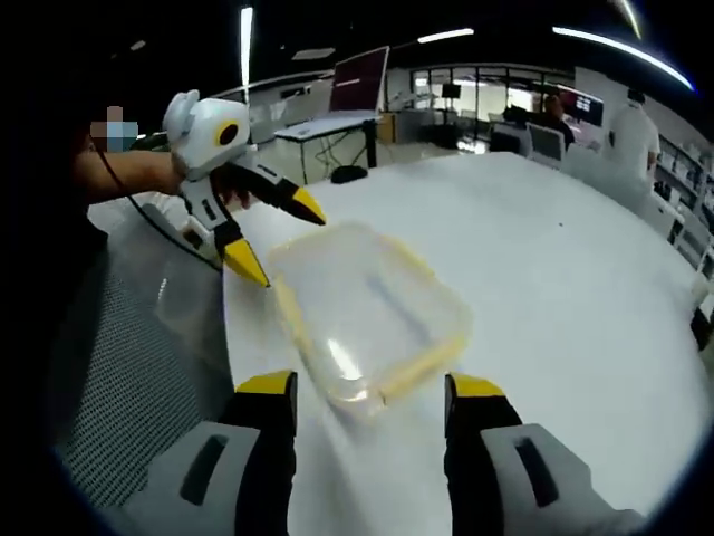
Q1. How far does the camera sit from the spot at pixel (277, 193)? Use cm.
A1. It's roughly 22.6 centimetres from the lens.

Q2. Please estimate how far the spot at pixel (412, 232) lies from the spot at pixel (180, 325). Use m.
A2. My estimate is 0.331 metres.

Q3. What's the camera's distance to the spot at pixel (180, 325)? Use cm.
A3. It's about 18.2 centimetres away.

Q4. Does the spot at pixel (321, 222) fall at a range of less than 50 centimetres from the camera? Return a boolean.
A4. true

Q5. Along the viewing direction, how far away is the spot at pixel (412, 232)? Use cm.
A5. Its depth is about 35.2 centimetres.

